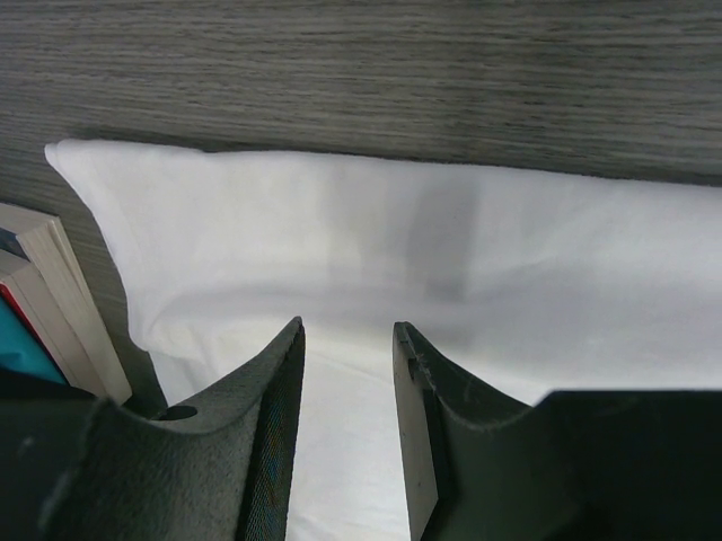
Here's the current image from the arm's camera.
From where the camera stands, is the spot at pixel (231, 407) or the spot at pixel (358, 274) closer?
spot at pixel (231, 407)
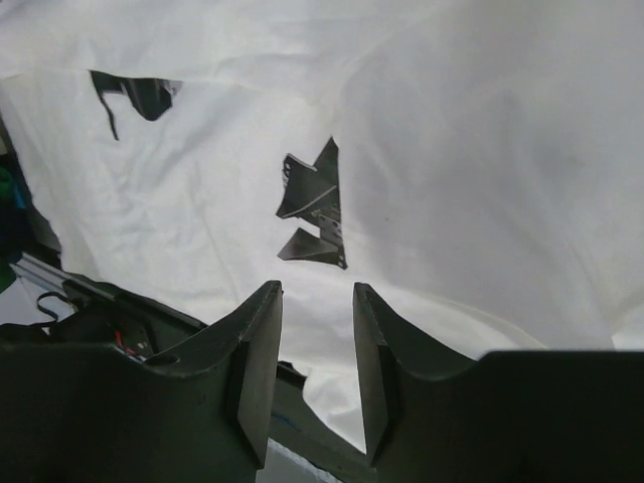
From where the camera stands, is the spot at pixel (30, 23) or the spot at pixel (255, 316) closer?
spot at pixel (255, 316)
